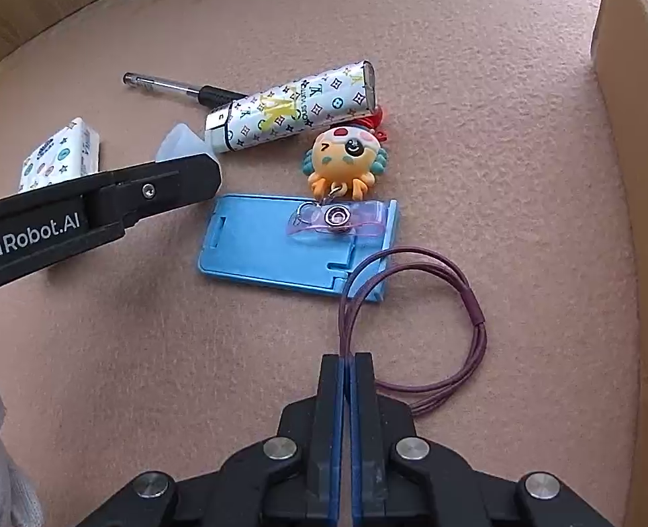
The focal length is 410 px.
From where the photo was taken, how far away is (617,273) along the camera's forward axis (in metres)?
0.12

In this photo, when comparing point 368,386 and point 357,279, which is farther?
point 357,279

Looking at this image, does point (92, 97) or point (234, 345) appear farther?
point (92, 97)

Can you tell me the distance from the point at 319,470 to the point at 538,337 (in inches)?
3.42

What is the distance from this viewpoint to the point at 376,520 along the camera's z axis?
0.06m

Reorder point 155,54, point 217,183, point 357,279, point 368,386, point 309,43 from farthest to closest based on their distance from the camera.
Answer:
point 155,54 > point 309,43 > point 217,183 > point 357,279 > point 368,386

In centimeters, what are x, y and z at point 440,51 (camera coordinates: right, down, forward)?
(5.4, -10.0, 17.1)

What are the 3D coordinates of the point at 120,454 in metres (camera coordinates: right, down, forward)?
(-0.088, 0.081, 0.148)

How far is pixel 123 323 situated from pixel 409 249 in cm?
12.7

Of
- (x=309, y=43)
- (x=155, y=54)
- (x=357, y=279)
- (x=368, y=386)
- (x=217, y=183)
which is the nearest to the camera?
(x=368, y=386)

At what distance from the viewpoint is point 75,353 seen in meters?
0.17

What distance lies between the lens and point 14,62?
0.37 m

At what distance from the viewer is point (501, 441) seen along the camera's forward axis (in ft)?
0.37

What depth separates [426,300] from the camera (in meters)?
0.14

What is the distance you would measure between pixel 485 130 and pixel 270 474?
0.473 ft

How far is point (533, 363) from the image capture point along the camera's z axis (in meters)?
0.12

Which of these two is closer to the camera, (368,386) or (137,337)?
(368,386)

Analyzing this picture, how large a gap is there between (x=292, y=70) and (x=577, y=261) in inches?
6.19

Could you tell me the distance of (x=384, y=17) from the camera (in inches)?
7.46

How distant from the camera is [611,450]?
0.10 meters

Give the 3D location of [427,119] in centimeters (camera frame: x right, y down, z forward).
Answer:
(4.2, -5.9, 16.0)

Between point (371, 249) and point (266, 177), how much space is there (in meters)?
0.06

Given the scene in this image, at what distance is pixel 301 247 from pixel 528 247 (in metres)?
0.08
